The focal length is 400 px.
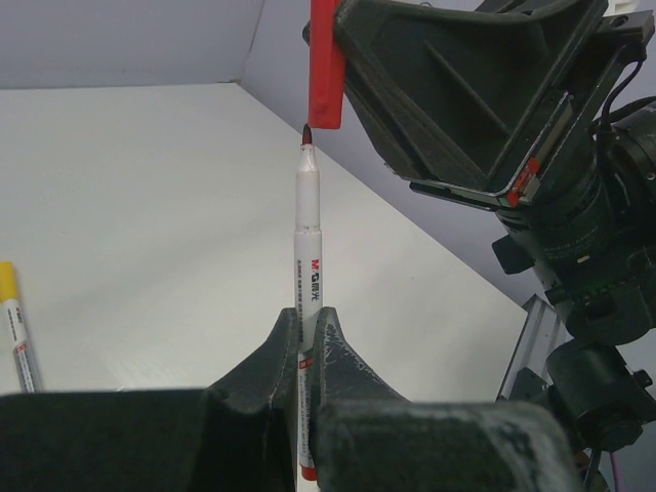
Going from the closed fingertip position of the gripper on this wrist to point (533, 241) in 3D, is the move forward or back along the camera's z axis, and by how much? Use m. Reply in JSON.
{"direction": "forward", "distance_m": 0.082}

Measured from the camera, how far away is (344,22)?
0.379ft

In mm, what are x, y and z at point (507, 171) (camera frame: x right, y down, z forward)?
(66, -29, 150)

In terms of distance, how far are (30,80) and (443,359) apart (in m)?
0.681

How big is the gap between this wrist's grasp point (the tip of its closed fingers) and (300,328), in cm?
2.3

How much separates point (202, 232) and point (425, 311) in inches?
12.01

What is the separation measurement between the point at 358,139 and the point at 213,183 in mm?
319

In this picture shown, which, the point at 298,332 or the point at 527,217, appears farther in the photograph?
the point at 527,217

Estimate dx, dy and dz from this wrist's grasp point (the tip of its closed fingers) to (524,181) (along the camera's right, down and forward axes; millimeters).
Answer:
(81, -51, 2)

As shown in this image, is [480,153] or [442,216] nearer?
[480,153]

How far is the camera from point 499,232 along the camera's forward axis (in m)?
0.669

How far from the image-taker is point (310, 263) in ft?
0.441

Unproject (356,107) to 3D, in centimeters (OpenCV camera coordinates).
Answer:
(0.9, -5.4, 15.0)

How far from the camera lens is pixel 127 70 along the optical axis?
0.664m

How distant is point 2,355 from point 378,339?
343 mm

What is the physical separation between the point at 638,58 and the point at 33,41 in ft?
2.241

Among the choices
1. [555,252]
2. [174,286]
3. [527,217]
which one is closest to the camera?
[527,217]

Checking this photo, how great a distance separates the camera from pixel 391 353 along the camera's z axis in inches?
17.87

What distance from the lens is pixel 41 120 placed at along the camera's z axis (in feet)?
1.632

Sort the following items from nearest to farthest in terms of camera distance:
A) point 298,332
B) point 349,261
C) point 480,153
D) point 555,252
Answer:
point 298,332
point 480,153
point 555,252
point 349,261

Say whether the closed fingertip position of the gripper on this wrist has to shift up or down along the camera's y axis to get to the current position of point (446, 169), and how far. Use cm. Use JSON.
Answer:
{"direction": "up", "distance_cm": 5.5}

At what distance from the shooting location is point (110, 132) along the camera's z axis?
537 mm

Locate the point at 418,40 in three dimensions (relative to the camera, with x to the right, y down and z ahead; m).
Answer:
(0.028, -0.069, 0.131)

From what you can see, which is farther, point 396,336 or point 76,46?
point 76,46

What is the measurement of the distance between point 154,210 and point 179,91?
346mm

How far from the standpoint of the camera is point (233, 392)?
74 millimetres

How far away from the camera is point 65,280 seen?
1.158 feet
